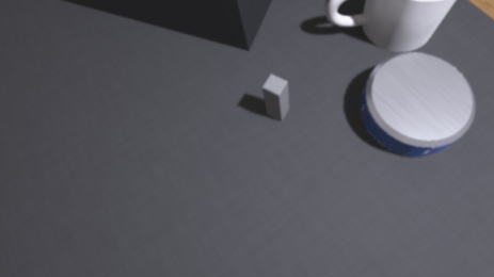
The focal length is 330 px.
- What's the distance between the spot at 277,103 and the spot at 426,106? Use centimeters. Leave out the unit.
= 11.6
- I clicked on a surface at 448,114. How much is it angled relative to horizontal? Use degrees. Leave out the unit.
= 0
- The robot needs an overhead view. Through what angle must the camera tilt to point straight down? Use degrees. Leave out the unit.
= 20
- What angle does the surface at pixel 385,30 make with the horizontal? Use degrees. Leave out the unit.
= 88
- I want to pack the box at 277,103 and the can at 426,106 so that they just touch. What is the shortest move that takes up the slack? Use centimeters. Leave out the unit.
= 6.3
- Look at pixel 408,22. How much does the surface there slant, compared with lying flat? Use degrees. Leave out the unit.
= 88
